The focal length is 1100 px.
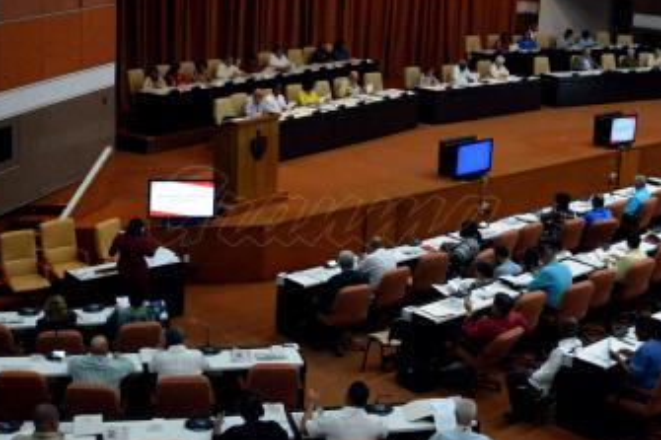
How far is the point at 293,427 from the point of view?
7.30 m

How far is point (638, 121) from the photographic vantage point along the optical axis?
1864cm

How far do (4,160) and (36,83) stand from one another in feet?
2.94

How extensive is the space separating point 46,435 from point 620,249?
22.1ft

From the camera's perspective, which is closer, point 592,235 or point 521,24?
point 592,235

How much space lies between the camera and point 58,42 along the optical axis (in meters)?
11.9

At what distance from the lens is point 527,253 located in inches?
416

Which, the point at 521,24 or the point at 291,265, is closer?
the point at 291,265

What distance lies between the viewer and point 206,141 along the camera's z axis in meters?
15.9

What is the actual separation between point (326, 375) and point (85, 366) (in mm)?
2667

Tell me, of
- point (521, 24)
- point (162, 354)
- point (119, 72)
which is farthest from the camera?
point (521, 24)

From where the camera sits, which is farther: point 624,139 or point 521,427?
point 624,139

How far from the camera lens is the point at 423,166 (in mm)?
14770

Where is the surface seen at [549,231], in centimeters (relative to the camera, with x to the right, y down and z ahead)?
(236, 12, 1197)

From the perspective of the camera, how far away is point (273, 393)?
7.91 m

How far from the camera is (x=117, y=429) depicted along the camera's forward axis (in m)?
7.06

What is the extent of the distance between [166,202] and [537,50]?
12.0 meters

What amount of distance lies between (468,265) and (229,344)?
96.3 inches

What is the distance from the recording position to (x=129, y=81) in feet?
50.9

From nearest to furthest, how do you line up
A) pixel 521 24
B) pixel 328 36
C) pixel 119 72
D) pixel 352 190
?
pixel 352 190 < pixel 119 72 < pixel 328 36 < pixel 521 24

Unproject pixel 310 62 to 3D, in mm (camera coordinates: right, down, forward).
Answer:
(-332, -2663, 18460)

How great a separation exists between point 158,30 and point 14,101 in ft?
19.0

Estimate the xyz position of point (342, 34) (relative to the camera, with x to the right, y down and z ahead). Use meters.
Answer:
(0.22, -3.41, 20.06)
